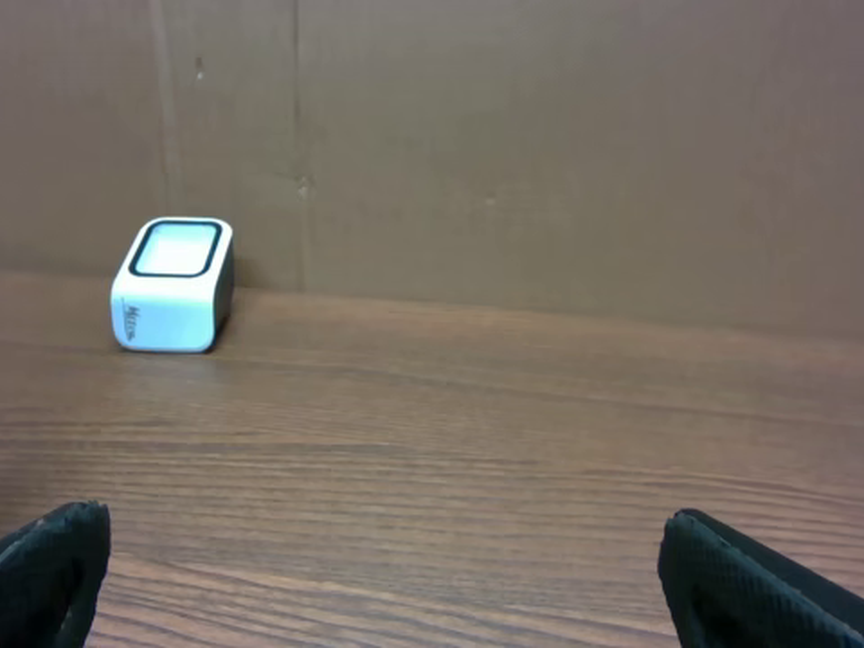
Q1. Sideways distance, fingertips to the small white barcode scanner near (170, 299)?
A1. Approximately 0.183 m to the left.

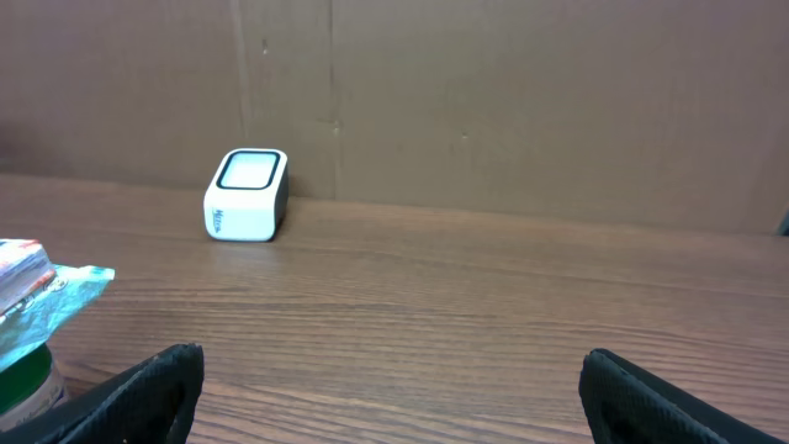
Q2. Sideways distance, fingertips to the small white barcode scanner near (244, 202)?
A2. Approximately 0.183 m to the left.

